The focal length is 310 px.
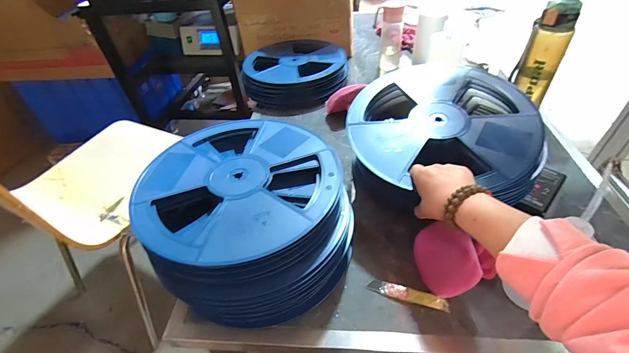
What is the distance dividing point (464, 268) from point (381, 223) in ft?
0.603

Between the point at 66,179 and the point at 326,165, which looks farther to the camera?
the point at 66,179

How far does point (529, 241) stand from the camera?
0.318 meters

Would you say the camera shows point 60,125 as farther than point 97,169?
Yes

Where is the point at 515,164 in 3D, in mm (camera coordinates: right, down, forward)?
(302, -18, 470)

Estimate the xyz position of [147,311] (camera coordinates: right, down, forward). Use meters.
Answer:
(-0.451, 0.367, 0.850)

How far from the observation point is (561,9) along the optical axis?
0.647m

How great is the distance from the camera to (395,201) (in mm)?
623

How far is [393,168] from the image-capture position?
0.517 meters

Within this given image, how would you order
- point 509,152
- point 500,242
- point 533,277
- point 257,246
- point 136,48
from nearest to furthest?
point 533,277, point 500,242, point 257,246, point 509,152, point 136,48

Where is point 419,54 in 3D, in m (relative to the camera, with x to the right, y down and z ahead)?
(0.324, -0.377, 0.969)

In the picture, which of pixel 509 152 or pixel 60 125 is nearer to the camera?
pixel 509 152

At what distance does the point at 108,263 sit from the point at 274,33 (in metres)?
0.975

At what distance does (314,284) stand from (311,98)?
63.0 centimetres

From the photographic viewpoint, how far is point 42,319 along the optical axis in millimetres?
992

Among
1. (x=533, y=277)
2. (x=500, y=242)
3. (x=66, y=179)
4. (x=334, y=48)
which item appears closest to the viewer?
(x=533, y=277)

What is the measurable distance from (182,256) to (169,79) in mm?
1714

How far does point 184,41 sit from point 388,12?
104.6 cm

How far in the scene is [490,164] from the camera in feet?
1.595

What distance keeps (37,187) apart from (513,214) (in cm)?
106.1

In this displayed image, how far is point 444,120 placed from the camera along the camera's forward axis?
0.561 meters

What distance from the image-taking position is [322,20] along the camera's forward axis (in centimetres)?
108.2

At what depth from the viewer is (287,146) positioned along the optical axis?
553 mm
